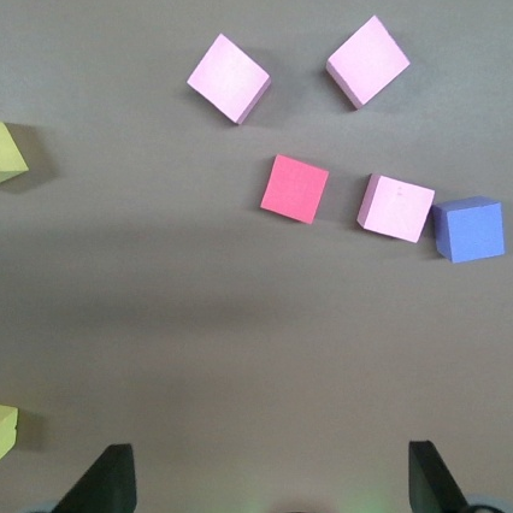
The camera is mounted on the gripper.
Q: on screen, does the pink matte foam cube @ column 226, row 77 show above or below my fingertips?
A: above
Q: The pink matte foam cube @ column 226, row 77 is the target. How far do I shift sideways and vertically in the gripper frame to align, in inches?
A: left: 2.5 inches and up: 8.9 inches
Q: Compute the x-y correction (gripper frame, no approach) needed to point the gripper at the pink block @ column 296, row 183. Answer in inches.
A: right: 0.3 inches and up: 4.8 inches
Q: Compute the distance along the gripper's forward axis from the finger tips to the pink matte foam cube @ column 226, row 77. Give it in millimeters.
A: 338 millimeters
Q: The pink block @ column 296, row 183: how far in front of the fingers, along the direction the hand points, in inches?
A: 14.1 inches
